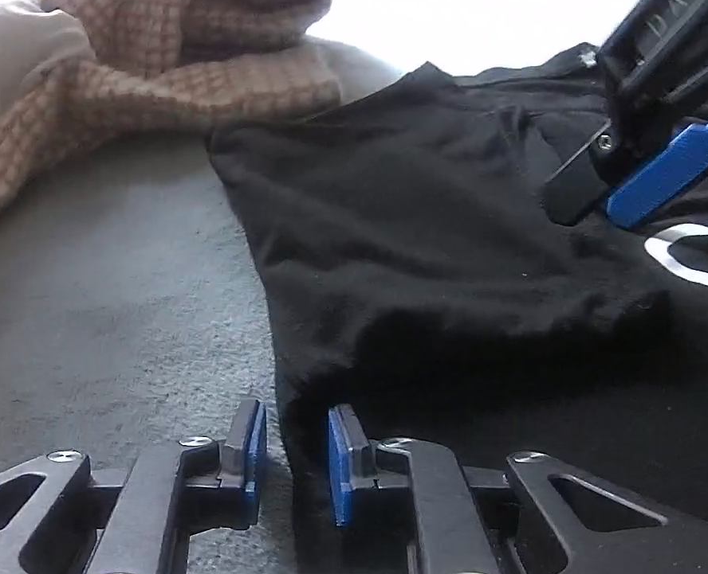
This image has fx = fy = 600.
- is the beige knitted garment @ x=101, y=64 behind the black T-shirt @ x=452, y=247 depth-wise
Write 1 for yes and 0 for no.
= 1
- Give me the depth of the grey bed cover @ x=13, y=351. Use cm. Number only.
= 20.8
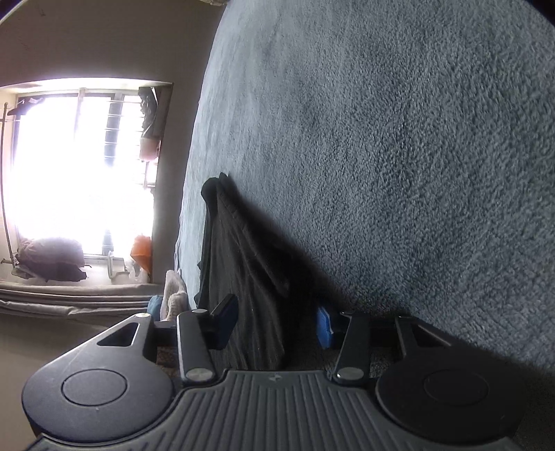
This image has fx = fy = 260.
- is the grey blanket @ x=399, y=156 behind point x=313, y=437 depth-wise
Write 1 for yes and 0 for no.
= 1
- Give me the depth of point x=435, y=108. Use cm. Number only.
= 6.2
